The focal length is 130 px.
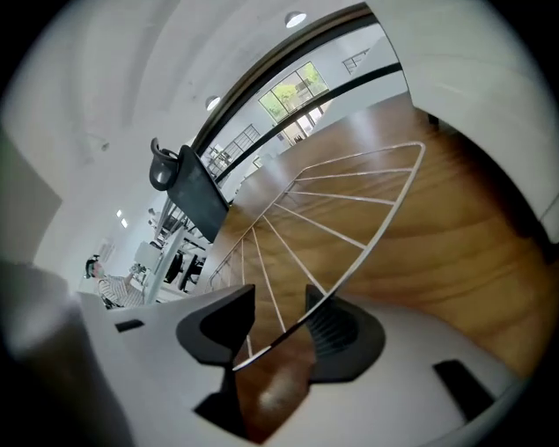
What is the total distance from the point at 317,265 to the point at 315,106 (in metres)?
0.531

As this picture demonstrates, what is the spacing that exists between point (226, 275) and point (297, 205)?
180mm

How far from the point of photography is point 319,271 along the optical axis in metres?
0.124

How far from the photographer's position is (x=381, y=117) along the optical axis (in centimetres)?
17.9

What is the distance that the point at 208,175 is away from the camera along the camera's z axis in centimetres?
44.3

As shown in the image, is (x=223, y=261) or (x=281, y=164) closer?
(x=223, y=261)

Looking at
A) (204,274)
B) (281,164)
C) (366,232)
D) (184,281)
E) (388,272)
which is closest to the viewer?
(388,272)

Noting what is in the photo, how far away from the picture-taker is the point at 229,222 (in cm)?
36.3

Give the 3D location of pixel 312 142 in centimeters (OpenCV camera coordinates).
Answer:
(8.6, -20.6, 30.1)

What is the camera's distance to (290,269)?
147mm

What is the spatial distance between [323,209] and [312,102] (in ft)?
1.518

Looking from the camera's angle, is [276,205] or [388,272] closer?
[388,272]

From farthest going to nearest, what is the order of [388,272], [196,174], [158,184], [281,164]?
[158,184] → [196,174] → [281,164] → [388,272]

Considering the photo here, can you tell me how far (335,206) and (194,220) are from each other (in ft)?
2.731

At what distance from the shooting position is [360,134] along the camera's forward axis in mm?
196

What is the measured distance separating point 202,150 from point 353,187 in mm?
738

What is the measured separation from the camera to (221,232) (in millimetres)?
360

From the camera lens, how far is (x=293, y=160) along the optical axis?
1.028 feet

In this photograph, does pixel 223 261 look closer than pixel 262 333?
No

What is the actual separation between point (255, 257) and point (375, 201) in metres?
0.177

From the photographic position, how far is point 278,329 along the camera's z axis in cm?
11.2

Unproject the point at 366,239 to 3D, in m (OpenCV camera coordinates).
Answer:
(0.081, 0.015, 0.110)

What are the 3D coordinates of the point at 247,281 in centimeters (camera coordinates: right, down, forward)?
(-4.6, 8.4, 18.3)
